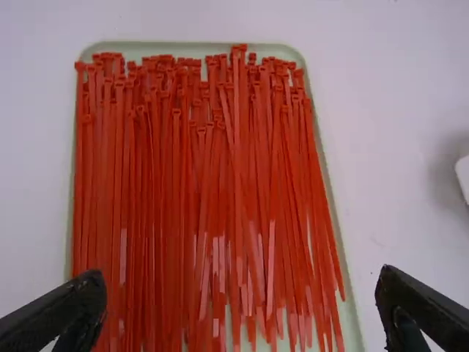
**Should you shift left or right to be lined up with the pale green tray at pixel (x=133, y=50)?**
left

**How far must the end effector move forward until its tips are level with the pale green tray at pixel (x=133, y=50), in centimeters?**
28.9

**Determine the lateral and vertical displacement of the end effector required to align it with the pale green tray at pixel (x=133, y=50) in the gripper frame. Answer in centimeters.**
12.5 left, 6.1 up

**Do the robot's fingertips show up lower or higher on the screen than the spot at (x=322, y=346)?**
higher

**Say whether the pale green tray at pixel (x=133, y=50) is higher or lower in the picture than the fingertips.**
higher

